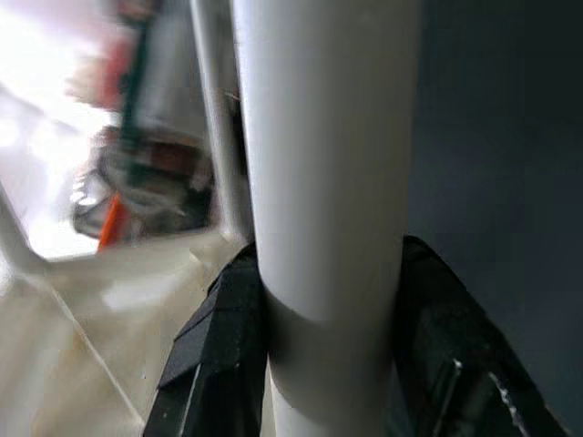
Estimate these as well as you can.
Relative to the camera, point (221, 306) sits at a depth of 3 in.
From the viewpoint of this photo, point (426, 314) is 3 in away.
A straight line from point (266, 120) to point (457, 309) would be 2 in long.
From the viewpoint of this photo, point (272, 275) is 3 in away.
